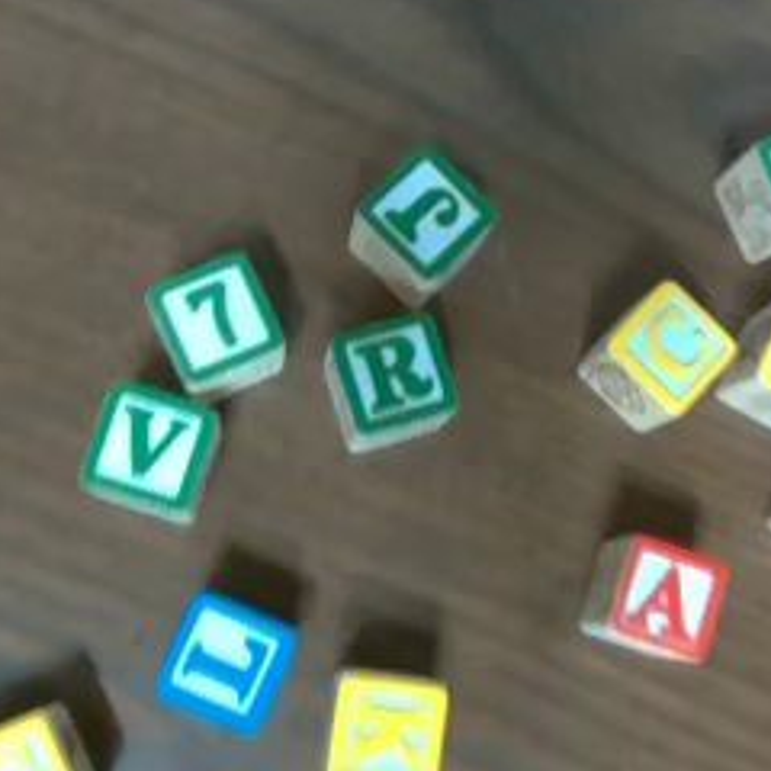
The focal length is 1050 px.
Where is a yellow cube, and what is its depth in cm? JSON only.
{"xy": [390, 724], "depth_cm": 28.2}
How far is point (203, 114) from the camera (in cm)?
31.9
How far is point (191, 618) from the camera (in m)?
0.28
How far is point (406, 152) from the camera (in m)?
0.33
